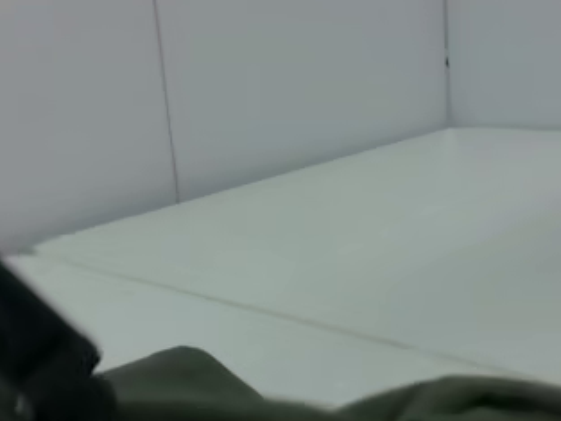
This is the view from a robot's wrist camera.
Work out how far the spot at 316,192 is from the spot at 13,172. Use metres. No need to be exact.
It comes to 0.29 metres.
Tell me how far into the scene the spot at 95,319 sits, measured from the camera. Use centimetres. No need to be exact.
Roughly 71 centimetres from the viewpoint.
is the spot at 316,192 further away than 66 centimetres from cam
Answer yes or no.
Yes.
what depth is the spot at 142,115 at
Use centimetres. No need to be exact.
The spot at 142,115 sits about 102 centimetres away.
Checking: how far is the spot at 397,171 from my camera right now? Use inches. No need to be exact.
The camera is 44 inches from the spot at 397,171.
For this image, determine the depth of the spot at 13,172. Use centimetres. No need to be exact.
93 centimetres from the camera.
